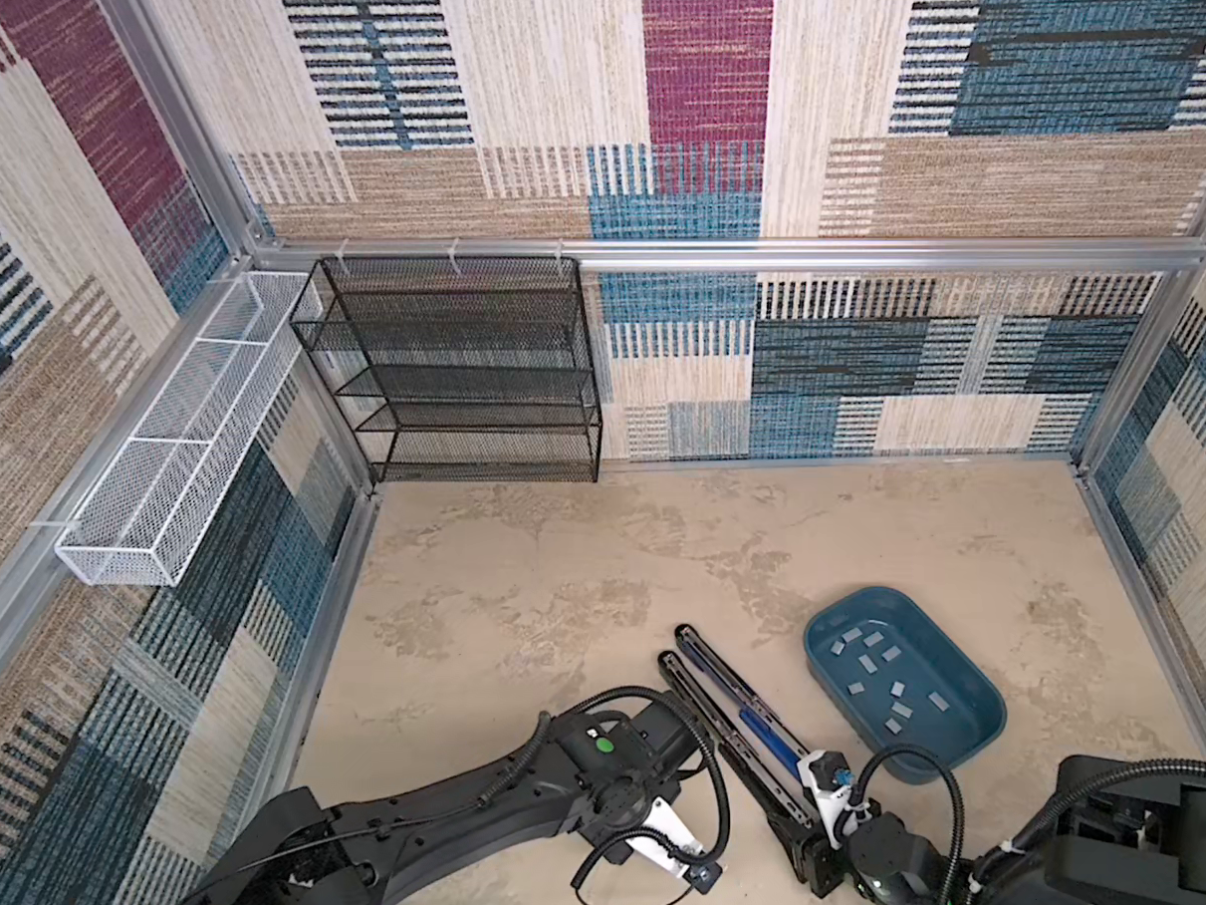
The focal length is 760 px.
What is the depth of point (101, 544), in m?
0.681
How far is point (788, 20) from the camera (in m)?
0.774
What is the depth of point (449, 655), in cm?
101.6
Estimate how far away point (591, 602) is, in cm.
107.4
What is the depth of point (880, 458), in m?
1.266
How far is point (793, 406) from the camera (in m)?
1.196
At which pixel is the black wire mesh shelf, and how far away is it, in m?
(446, 369), 1.123 m
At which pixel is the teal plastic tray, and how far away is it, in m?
(895, 670), 0.993 m
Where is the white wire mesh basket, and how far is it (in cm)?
(132, 525), 71.2 cm
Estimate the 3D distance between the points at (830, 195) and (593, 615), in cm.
62.5
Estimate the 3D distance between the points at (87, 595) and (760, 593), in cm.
75.7
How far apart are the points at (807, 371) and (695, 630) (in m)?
0.433
